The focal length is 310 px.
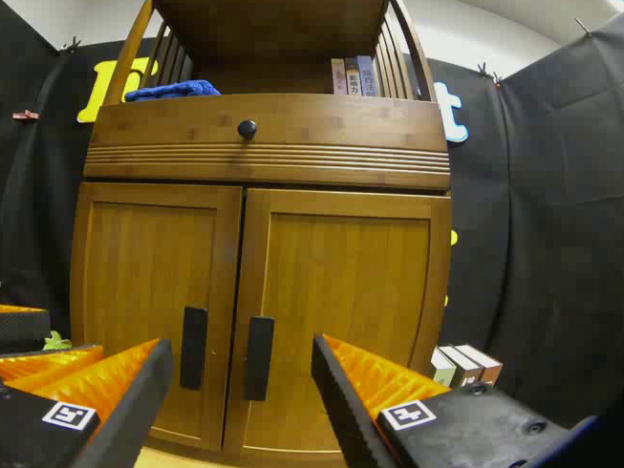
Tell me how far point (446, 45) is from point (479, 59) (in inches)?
7.53

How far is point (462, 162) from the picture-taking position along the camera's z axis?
40.02 inches

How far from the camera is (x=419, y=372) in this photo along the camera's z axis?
0.38 metres

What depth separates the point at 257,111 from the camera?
16.01 inches

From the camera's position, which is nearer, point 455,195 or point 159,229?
point 159,229

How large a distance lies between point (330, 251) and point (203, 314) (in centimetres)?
18.4

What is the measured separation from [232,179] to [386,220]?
0.21m

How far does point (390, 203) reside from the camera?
1.289ft

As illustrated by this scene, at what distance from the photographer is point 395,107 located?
409 millimetres

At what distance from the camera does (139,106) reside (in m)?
0.40

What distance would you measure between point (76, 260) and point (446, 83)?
4.483ft

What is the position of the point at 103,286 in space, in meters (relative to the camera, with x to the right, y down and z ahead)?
(-0.305, 0.100, 0.378)

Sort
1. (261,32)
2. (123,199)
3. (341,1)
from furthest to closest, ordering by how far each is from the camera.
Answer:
(261,32) → (341,1) → (123,199)

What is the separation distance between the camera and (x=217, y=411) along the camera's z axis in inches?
15.23

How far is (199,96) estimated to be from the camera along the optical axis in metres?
0.41

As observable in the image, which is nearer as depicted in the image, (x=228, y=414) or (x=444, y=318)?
(x=228, y=414)

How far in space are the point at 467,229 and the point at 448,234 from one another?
739mm

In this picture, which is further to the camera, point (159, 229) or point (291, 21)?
point (291, 21)

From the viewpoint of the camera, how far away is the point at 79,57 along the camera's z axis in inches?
31.24

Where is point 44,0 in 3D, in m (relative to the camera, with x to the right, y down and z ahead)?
(-1.542, -1.633, 0.761)

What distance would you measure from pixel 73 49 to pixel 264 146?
125.4 centimetres

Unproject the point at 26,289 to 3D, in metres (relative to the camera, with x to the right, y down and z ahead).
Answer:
(-0.934, 0.261, 0.686)

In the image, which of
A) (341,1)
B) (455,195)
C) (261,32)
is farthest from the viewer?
(455,195)
